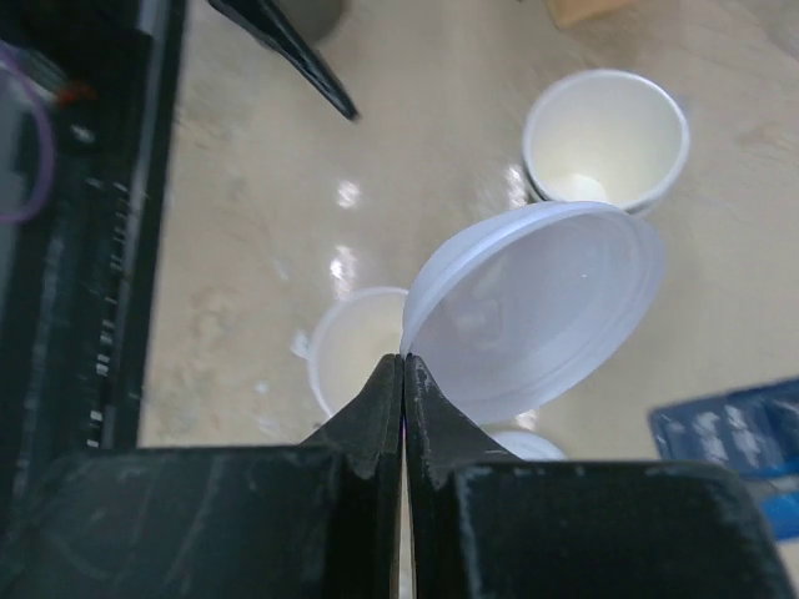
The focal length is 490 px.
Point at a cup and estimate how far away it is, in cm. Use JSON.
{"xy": [606, 137], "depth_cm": 32.7}
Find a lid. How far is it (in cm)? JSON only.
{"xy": [537, 292], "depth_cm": 18.1}
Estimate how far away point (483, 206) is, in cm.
41.0
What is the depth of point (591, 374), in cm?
37.2
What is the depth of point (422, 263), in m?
0.409
